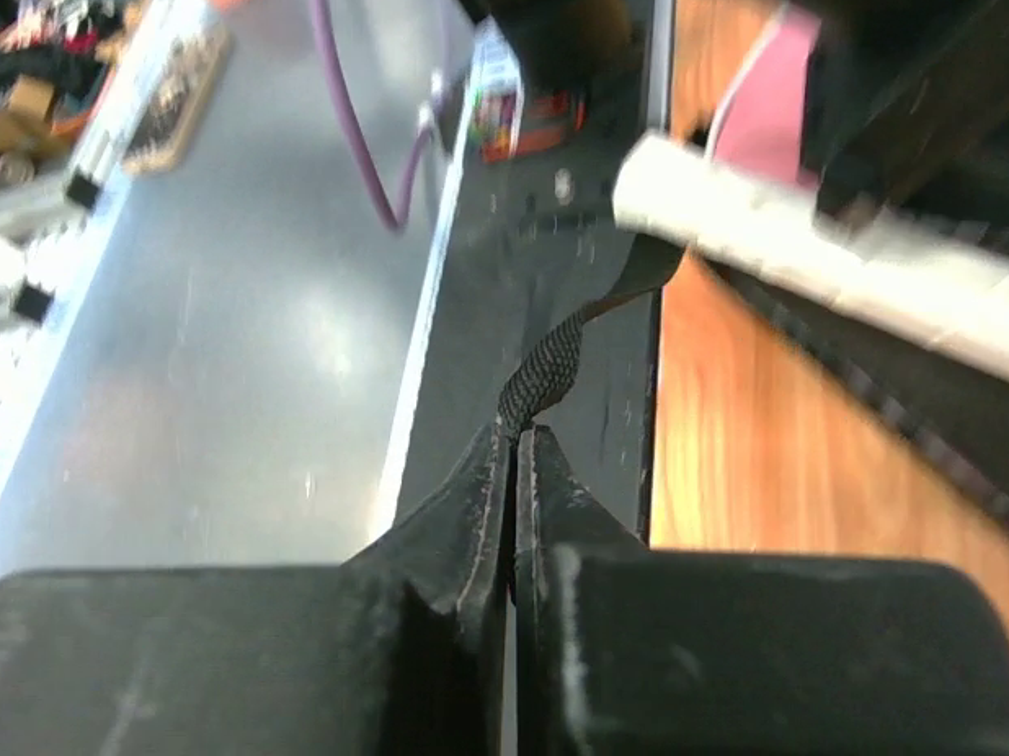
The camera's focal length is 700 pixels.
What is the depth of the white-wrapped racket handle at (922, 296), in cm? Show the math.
Physical span ~ 2.5 cm
Edges: (907, 339), (943, 237)
Apparent span = sqrt((943 - 907)**2 + (339 - 237)**2) = 108 px
Distance from the camera = focal length * physical span / apparent span = 700 * 2.5 / 108 = 16.2 cm
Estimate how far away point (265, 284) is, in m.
0.447
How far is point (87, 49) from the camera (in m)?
2.761
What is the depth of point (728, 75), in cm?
34.6
